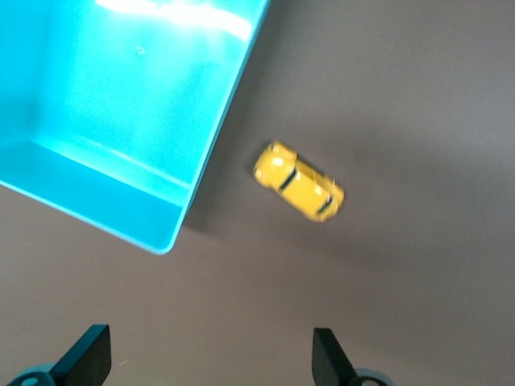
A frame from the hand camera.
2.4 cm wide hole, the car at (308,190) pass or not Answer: nope
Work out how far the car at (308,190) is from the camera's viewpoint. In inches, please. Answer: I'd say 14.6 in.
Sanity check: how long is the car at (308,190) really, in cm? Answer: 10.6 cm or so.
